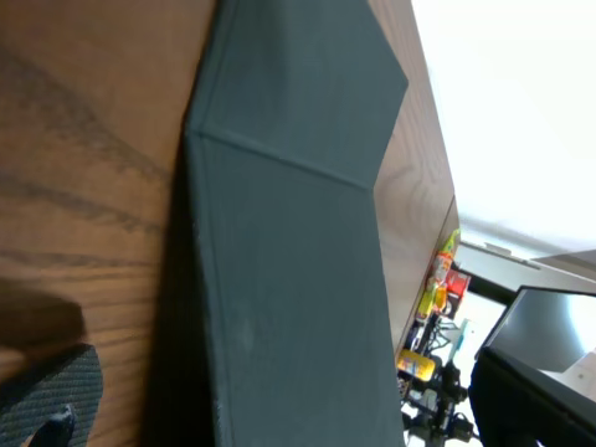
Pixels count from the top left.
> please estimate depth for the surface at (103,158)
Approximately 8.9 centimetres.
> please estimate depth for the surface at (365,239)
Approximately 27.1 centimetres.
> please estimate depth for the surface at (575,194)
Approximately 63.6 centimetres.
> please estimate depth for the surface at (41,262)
Approximately 8.4 centimetres.
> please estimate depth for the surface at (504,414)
Approximately 8.3 centimetres.
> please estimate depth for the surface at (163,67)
Approximately 9.6 centimetres.
